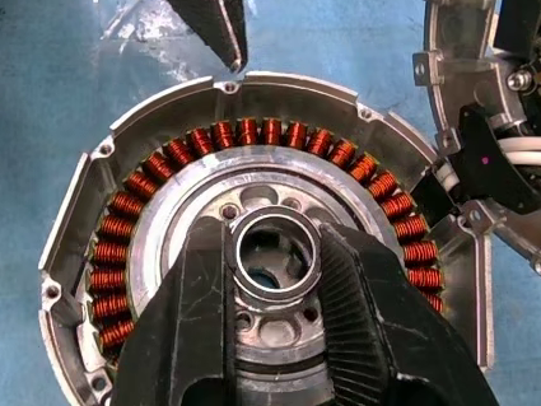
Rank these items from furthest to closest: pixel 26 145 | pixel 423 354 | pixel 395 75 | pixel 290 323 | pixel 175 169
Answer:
pixel 395 75 > pixel 26 145 > pixel 175 169 > pixel 290 323 > pixel 423 354

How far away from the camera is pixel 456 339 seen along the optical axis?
0.229 feet

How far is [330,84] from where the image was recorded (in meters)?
0.12

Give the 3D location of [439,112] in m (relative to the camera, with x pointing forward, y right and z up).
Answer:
(0.115, 0.037, 0.020)

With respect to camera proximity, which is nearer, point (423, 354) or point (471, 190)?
point (423, 354)

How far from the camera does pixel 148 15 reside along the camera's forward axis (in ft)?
0.56

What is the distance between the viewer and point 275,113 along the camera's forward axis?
0.407 feet

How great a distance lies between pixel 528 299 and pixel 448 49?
7.8cm

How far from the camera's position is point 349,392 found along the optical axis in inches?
3.05

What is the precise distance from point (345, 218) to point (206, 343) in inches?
2.29

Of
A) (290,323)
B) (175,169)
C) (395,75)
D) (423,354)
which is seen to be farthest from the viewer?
(395,75)

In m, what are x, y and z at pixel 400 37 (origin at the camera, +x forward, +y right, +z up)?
(0.180, 0.045, 0.058)

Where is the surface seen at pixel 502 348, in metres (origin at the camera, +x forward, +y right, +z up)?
(0.141, 0.061, -0.038)

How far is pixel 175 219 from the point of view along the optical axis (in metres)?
0.11

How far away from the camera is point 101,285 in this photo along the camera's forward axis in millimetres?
101

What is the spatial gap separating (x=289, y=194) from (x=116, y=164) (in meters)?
0.04

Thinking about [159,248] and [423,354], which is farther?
[159,248]

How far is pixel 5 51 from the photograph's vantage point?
0.516 feet

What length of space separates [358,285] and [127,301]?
0.05 meters

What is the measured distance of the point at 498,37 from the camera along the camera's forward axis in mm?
102

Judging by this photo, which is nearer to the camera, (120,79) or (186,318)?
(186,318)

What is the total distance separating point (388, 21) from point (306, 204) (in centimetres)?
10.1

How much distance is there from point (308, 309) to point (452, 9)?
6.8 centimetres
